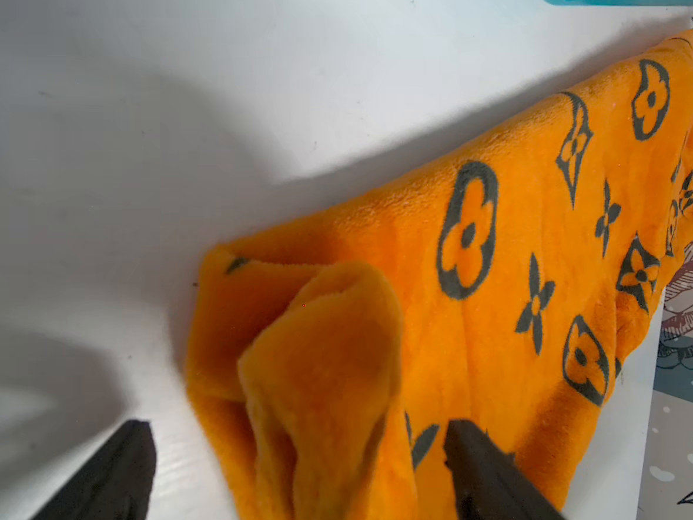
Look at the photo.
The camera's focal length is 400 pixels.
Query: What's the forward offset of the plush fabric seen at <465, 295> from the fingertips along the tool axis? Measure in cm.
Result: about 6.9 cm
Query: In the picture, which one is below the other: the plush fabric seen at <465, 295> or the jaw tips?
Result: the jaw tips
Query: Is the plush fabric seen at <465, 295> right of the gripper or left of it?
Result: right
